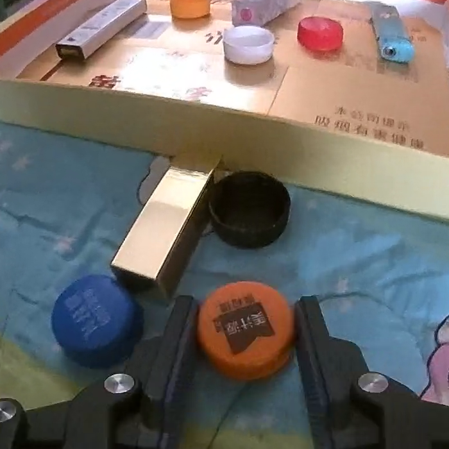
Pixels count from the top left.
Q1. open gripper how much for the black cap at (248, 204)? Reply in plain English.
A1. Around 2.9 centimeters, I'd say.

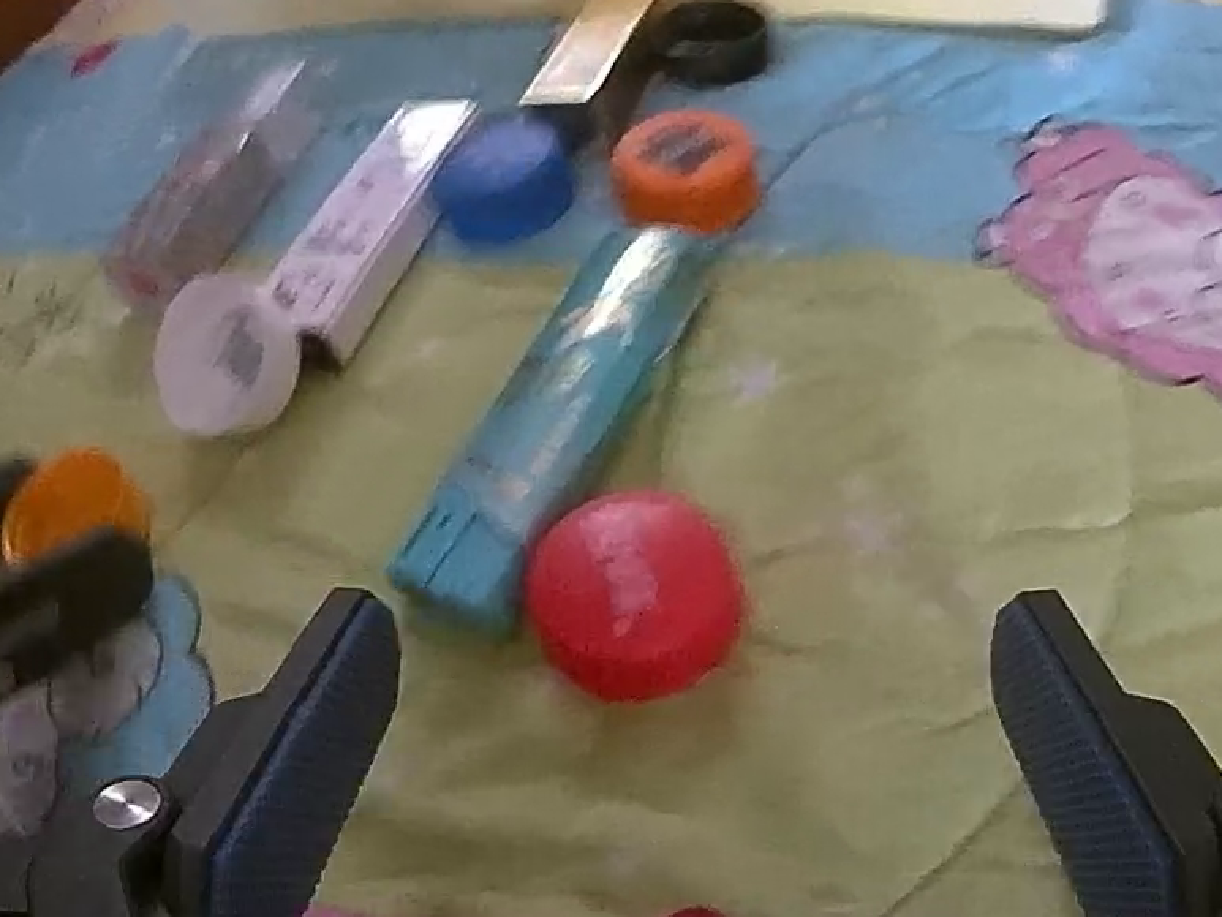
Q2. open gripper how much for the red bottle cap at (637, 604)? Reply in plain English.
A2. Around 2.9 centimeters, I'd say.

